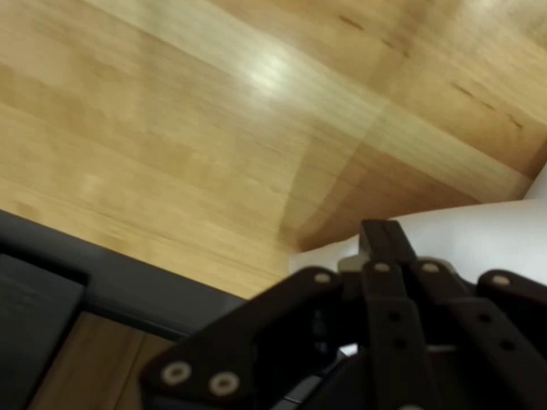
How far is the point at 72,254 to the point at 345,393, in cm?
190.6 cm
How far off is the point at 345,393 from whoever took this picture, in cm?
8.0 cm
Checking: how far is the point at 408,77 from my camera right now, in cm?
18.5 cm
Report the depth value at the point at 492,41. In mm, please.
168 mm
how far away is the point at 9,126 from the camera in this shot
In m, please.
0.245 m
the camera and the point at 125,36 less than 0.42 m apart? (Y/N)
Y
